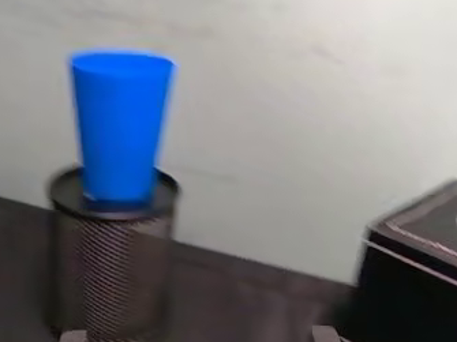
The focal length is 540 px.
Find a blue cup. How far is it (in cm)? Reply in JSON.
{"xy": [122, 87], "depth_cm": 28.2}
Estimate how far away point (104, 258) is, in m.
0.31
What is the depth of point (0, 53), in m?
0.80
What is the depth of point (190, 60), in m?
0.68
